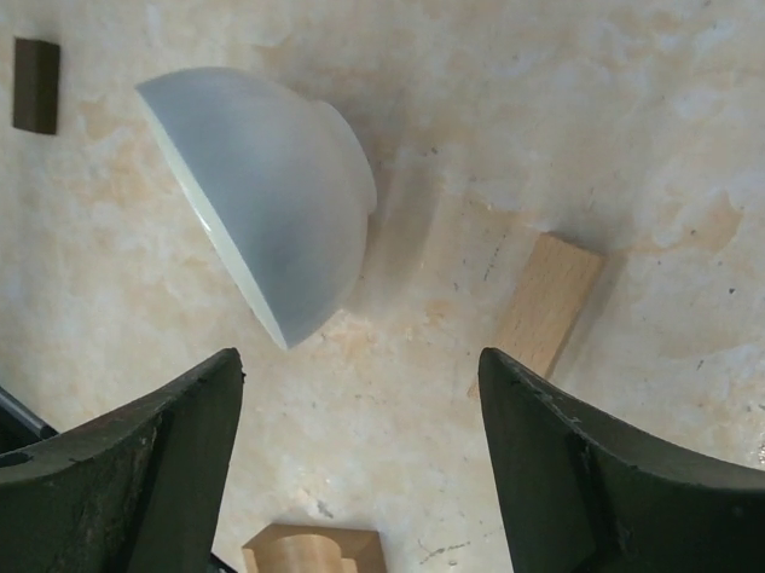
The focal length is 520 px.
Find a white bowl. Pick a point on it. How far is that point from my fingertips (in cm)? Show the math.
Where the fingertips would meet: at (359, 358), depth ~ 14.9 cm
White bowl: at (261, 149), depth ~ 16.8 cm
Ahead = object depth - fingertip depth = 16.8 - 14.9 = 1.9 cm
Right of the fingertips ~ -3.2 cm
Down from the fingertips ~ -6.5 cm
Distance = sqrt(ahead**2 + right**2 + down**2) = sqrt(1.9**2 + (-3.2)**2 + (-6.5)**2) = 7.5 cm
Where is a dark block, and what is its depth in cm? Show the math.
Location: (36, 53)
Edge pixels: (34, 131), (37, 39)
Size in the image = sqrt((37 - 34)**2 + (131 - 39)**2) = 92 px
Real size ~ 5.9 cm
Distance from the camera = focal length * real size / size in the image = 520 * 5.9 / 92 = 33.3 cm
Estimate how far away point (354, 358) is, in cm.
26.5
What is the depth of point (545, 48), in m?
0.20
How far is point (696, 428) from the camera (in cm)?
19.5
